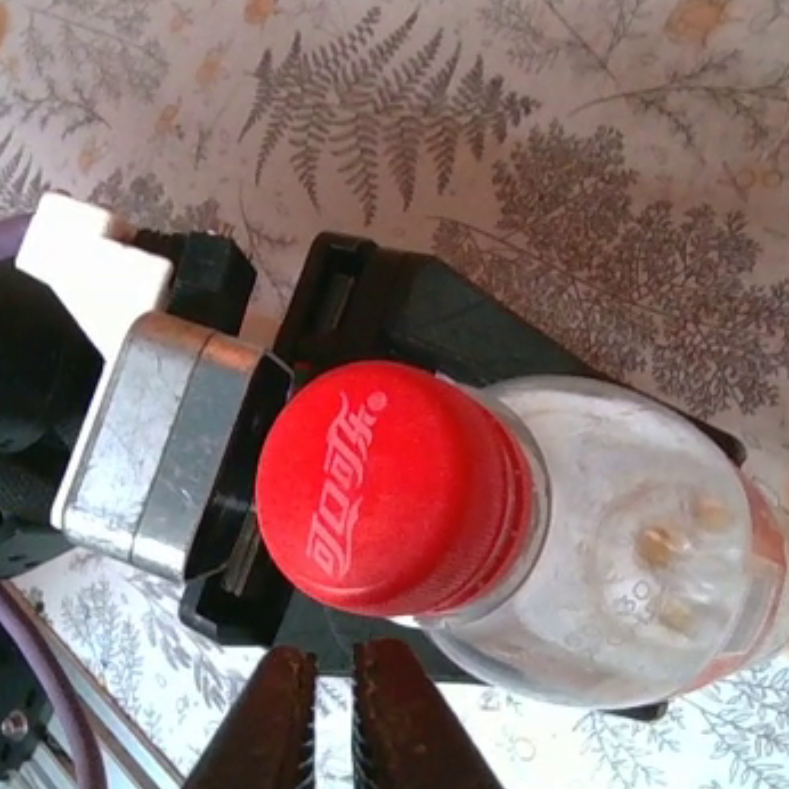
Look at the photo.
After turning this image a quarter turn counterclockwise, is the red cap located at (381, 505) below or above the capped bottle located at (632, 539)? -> Below.
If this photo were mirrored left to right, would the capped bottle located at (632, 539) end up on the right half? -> No.
